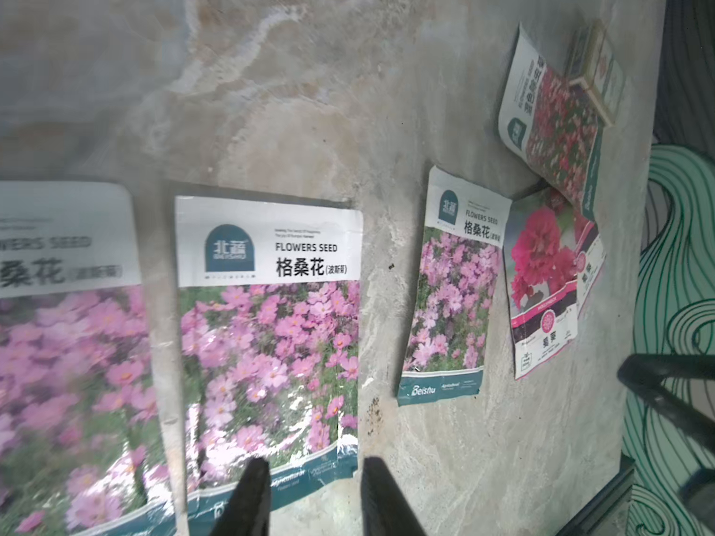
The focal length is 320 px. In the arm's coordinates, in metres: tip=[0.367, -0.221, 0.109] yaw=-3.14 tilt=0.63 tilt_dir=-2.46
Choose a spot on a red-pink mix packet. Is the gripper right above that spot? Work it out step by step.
Red-pink mix packet: at (554, 123)
Spot straight below the gripper: (230, 371)
Error right in the picture ≈ 0.320 m
Error up in the picture ≈ 0.184 m
Picture right, in the arm's axes = (cos(yaw), sin(yaw)) = (cos(-3.14), sin(-3.14)) = (-1.000, -0.002)
Picture up, in the arm's axes = (-sin(yaw), cos(yaw)) = (0.002, -1.000)
Move = error right × picture right + error up × picture up = 0.320 × (-1.000, -0.002) + 0.184 × (0.002, -1.000) = (-0.320, -0.185) m
Target = tip + move = (0.367, -0.221) + (-0.320, -0.185) = (0.047, -0.406) m
Length of the move = √((-0.320)² + (-0.185)²) = 0.370 m
Lined up (within 0.02 m)? 0.370 ≥ 0.02, so no
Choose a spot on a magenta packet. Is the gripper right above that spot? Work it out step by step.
Magenta packet: at (545, 274)
Spot straight below the gripper: (230, 371)
Error right in the picture ≈ 0.334 m
Error up in the picture ≈ 0.044 m
Picture right, in the arm's axes = (cos(yaw), sin(yaw)) = (cos(-3.14), sin(-3.14)) = (-1.000, -0.002)
Picture up, in the arm's axes = (-sin(yaw), cos(yaw)) = (0.002, -1.000)
Move = error right × picture right + error up × picture up = 0.334 × (-1.000, -0.002) + 0.044 × (0.002, -1.000) = (-0.334, -0.045) m
Target = tip + move = (0.367, -0.221) + (-0.334, -0.045) = (0.033, -0.266) m
Length of the move = √((-0.334)² + (-0.045)²) = 0.337 m
Lined up (within 0.02 m)? 0.337 ≥ 0.02, so no
